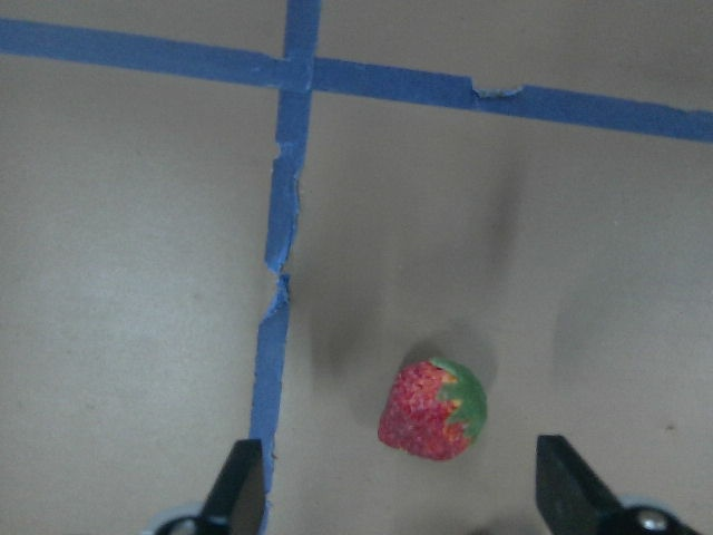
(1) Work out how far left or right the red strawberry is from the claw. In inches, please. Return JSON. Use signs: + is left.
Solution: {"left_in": -0.4}
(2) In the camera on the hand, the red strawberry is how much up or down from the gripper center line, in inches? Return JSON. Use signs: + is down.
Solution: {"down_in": -0.6}
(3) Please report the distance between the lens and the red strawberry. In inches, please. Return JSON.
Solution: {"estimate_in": 6.1}
